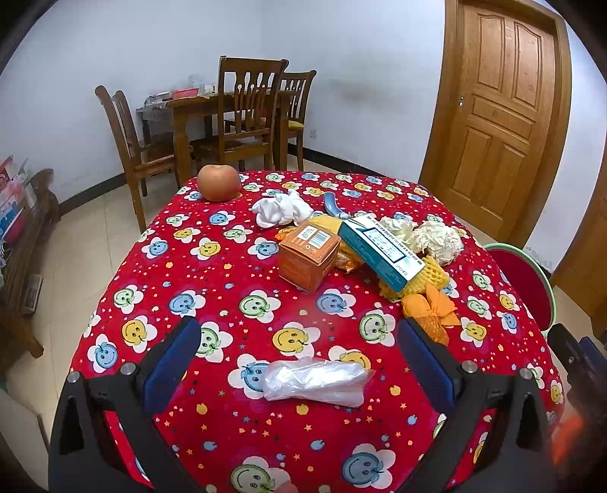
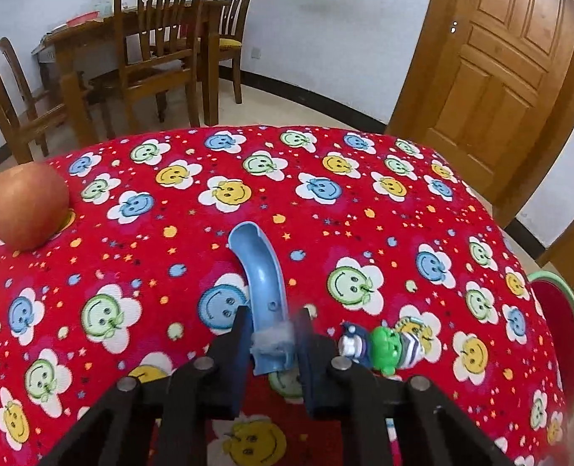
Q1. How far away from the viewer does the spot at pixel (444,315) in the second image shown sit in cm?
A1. 14.2

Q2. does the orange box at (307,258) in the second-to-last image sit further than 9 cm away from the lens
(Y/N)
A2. Y

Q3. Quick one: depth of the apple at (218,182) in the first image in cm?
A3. 35.1

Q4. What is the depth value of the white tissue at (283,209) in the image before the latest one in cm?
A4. 30.0

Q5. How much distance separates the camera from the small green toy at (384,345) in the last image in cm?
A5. 10.8

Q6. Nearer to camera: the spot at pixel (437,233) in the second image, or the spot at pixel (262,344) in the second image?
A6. spot at pixel (262,344) in the second image

